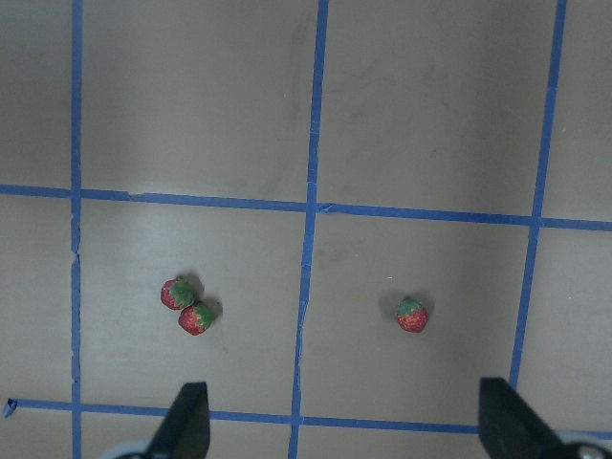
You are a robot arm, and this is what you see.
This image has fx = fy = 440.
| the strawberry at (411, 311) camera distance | 45.2 cm |
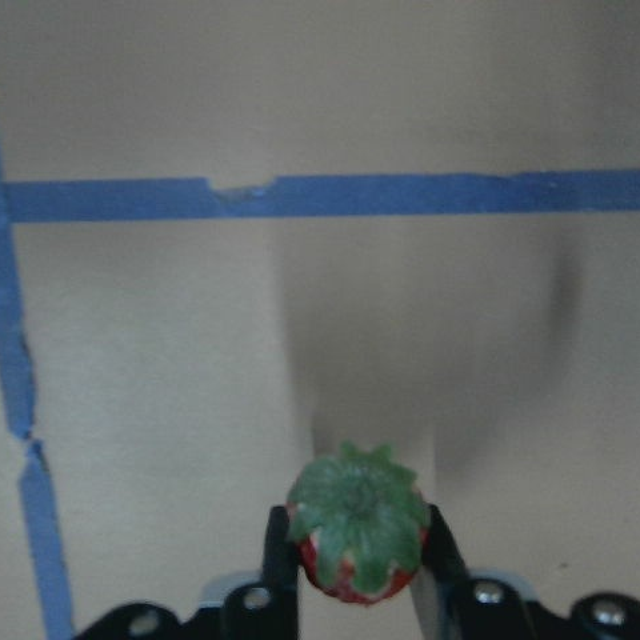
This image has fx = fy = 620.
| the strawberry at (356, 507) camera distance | 12.7 cm |
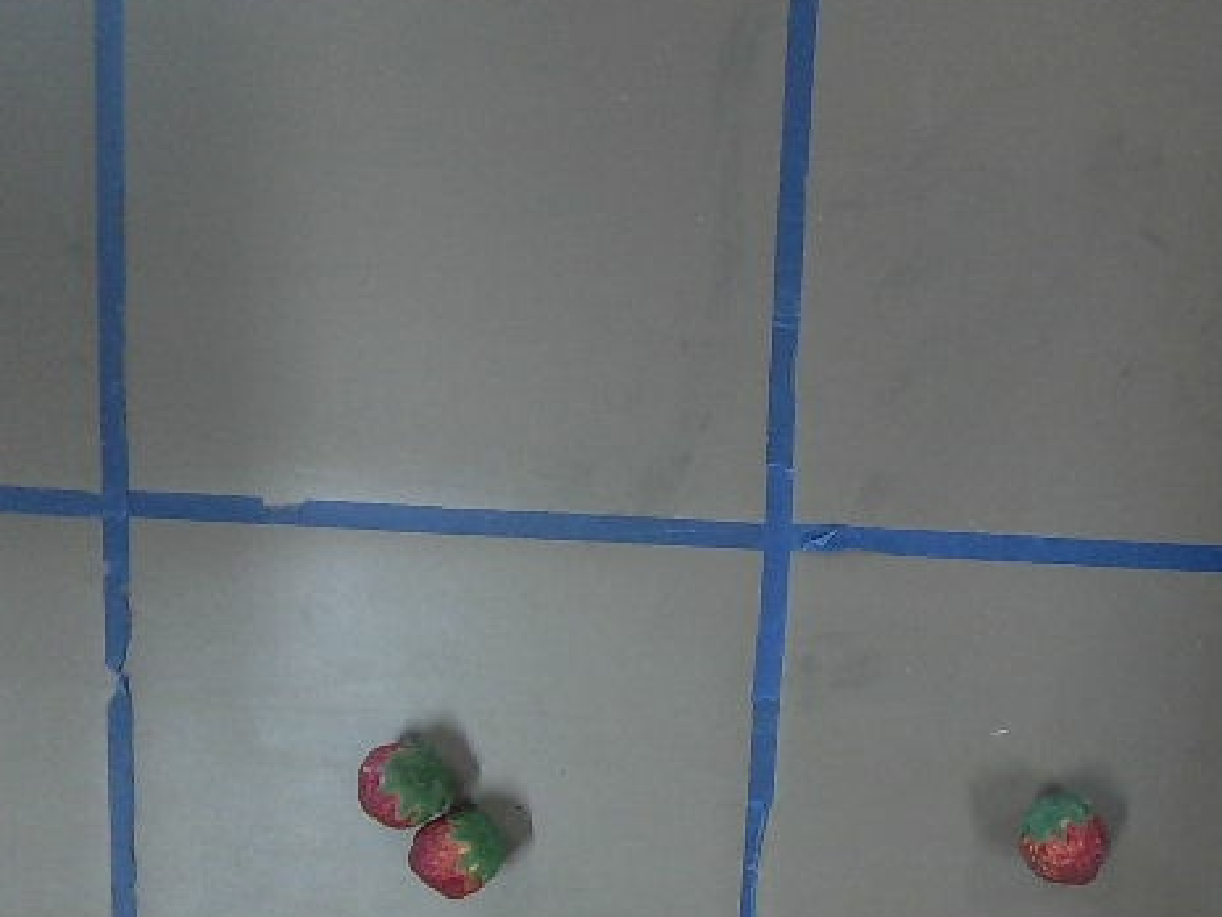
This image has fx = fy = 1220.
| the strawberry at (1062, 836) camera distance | 44.1 cm |
